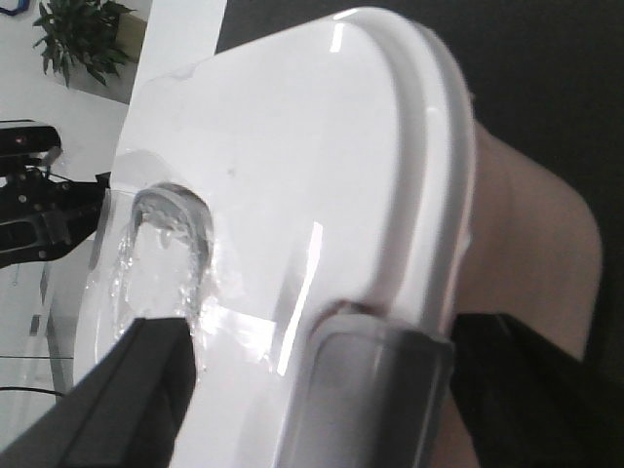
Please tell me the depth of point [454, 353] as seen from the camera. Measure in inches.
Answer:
3.7 inches
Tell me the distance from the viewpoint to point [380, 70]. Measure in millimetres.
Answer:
113 millimetres
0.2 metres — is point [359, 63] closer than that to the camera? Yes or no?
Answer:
Yes
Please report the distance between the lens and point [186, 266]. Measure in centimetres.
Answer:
15.9 centimetres
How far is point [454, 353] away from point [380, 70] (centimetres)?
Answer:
6.5 centimetres
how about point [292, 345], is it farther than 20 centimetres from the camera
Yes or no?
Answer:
No
